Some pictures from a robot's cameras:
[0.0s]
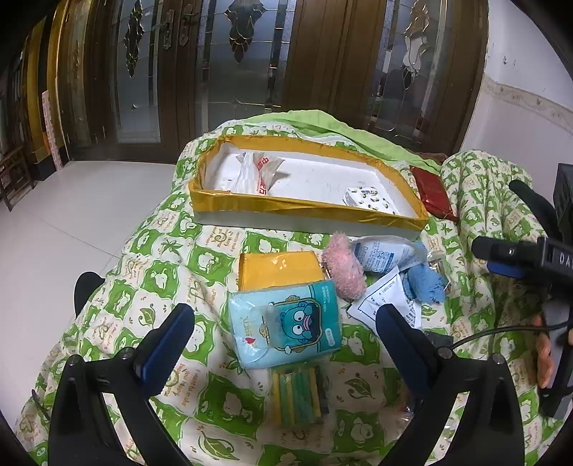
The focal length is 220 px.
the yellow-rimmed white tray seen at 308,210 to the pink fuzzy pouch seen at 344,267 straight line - 0.074 m.
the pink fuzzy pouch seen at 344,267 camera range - 0.175 m.
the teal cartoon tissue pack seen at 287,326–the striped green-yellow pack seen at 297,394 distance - 0.053 m.
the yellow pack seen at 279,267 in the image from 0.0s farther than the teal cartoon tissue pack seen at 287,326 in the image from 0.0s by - 0.044 m.
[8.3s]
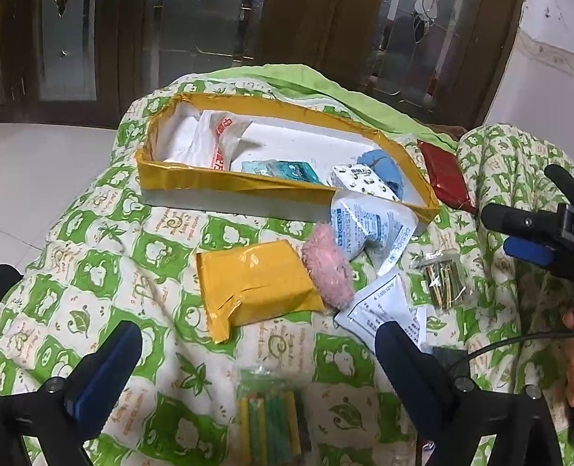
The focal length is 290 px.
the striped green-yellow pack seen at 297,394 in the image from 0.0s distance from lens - 0.128 m.
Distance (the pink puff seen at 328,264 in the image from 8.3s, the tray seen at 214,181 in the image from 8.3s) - 0.107 m.
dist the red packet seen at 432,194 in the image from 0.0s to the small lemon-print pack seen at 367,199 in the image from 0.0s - 0.187 m.
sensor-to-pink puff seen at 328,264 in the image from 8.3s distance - 0.186 m.
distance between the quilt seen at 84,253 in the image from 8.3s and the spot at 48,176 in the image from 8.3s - 1.129 m.
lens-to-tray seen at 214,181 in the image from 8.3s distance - 0.214 m.
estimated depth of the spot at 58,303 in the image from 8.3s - 0.153 m.
